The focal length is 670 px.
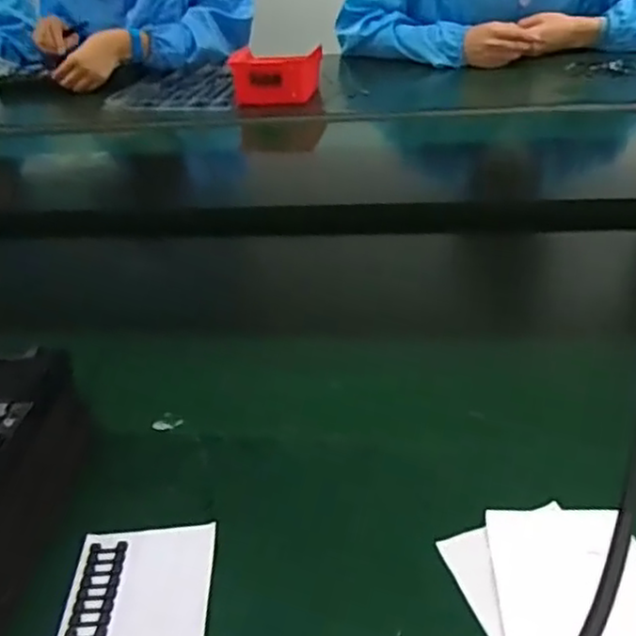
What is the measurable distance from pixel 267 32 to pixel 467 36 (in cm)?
143.1

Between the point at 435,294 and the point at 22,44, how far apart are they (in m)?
1.065

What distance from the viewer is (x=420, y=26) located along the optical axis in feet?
3.745

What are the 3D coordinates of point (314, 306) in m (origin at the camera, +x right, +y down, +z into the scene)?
(-0.007, -0.024, 1.361)

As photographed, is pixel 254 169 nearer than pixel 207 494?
No

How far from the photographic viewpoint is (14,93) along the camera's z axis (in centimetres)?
119.2

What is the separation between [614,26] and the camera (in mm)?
1086

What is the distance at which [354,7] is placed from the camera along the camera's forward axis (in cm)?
117.5

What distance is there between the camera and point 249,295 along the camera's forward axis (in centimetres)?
126.0

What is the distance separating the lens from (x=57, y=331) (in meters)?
0.947

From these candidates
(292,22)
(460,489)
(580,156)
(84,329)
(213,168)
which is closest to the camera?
(460,489)

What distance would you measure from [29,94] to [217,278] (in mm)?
468

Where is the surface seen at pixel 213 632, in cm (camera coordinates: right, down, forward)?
(-4.8, 14.5, 30.9)

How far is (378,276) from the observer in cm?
142.5

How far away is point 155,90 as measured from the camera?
3.564ft

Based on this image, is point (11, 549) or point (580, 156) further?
point (580, 156)

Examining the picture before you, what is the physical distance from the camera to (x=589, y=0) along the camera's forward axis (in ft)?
3.647

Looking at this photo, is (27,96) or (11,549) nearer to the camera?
(11,549)

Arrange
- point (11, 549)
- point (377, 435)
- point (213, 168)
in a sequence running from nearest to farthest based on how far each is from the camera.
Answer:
point (11, 549) < point (377, 435) < point (213, 168)

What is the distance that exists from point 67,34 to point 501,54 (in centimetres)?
77.4

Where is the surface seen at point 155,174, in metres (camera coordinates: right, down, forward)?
(-0.351, -0.310, 1.452)

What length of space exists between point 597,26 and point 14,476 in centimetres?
110.9

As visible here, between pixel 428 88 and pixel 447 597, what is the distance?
3.260 ft
